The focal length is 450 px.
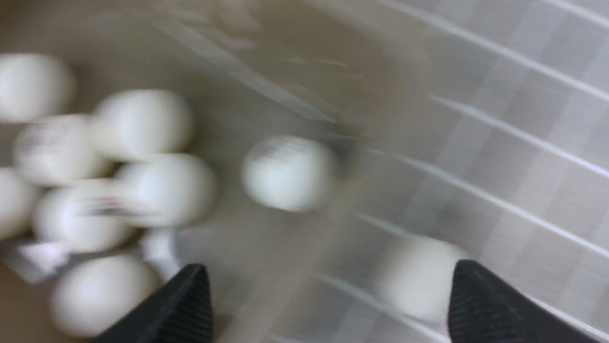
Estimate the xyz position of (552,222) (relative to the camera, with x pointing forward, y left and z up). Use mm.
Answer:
(243, -134, -28)

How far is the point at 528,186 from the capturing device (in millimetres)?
247

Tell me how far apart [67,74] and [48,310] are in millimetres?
143

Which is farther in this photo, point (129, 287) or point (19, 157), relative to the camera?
point (19, 157)

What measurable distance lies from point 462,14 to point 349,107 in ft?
0.286

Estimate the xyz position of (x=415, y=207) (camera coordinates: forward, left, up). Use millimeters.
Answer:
(253, -62, -20)

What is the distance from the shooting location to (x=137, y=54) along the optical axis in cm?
28.8

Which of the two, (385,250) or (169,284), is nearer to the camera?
(169,284)

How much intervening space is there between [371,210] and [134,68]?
0.170 metres

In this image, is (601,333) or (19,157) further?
(19,157)

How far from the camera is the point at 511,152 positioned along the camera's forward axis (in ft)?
0.825

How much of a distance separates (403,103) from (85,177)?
0.187 metres

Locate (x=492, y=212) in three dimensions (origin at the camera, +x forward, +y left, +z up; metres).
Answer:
(0.247, -0.104, -0.022)

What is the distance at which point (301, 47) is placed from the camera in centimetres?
27.7

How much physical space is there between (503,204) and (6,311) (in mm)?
272

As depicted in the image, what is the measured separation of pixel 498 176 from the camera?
0.250 meters

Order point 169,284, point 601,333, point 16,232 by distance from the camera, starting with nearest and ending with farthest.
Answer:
point 169,284 → point 601,333 → point 16,232

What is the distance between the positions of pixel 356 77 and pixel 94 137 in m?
0.156

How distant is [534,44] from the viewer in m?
0.260

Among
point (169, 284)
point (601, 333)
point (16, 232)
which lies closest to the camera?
point (169, 284)

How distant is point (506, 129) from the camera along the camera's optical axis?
0.832 feet

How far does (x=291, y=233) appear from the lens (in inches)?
10.16

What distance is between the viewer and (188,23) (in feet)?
0.940
